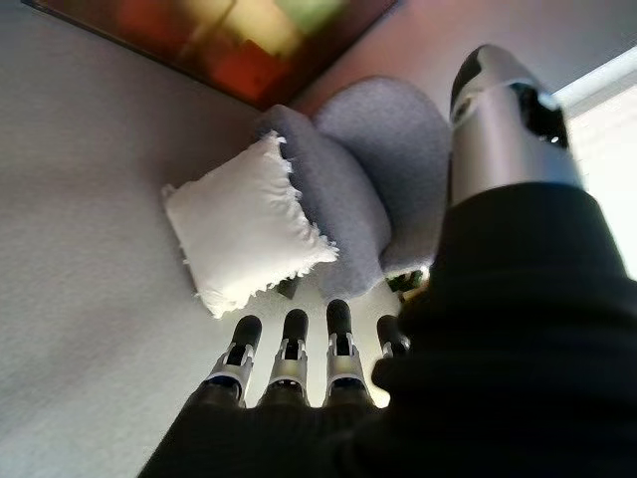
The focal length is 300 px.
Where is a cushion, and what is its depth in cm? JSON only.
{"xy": [246, 234], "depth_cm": 73.4}
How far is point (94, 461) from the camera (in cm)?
51.4
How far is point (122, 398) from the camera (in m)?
0.586
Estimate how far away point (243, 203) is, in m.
0.740
